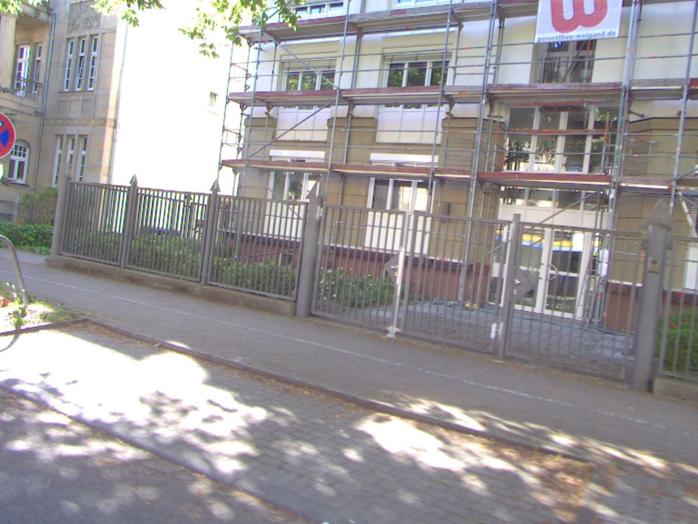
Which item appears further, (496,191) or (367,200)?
(367,200)

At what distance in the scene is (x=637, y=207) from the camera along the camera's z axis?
40.2 ft

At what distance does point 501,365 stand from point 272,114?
12.7 metres

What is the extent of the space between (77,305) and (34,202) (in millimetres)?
18835

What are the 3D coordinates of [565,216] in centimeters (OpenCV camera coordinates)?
(546, -109, 1354)

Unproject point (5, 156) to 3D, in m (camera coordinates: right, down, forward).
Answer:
(-4.51, -1.34, 7.50)

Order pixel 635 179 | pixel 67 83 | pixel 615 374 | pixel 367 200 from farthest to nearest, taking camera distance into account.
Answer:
pixel 67 83 > pixel 367 200 > pixel 635 179 > pixel 615 374

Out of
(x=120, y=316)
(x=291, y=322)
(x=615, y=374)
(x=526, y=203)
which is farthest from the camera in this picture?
(x=526, y=203)

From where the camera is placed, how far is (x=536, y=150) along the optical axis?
13981 mm

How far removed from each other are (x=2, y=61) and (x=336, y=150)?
16.1 m

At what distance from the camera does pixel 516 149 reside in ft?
50.9

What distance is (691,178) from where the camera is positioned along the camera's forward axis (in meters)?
11.6

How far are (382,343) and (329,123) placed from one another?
979 cm

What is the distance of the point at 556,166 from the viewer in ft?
44.8

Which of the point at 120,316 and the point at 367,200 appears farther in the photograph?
the point at 367,200

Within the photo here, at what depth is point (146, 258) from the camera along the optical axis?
12046 mm

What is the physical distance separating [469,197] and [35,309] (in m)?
10.1

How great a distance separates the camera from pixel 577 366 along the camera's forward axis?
7.96m

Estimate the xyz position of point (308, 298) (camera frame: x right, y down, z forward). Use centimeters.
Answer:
(-69, 61, 966)

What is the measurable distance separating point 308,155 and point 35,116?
48.1 ft

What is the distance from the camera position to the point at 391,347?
319 inches

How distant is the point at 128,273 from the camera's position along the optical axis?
12026 mm
